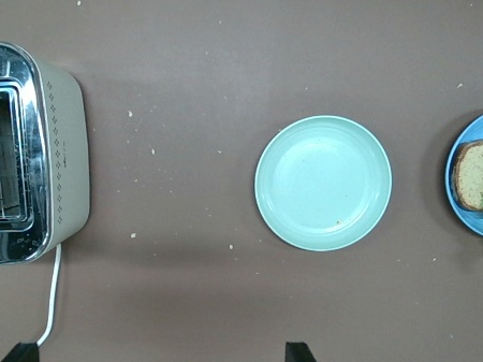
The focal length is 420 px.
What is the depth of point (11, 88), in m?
0.45
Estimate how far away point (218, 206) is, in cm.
63.8
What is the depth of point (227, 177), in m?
0.63
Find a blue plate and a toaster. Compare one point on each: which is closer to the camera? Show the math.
Blue plate: pixel (323, 173), depth ≈ 61.9 cm
Toaster: pixel (20, 103), depth ≈ 44.8 cm
Depths: 44.8 < 61.9
Answer: toaster
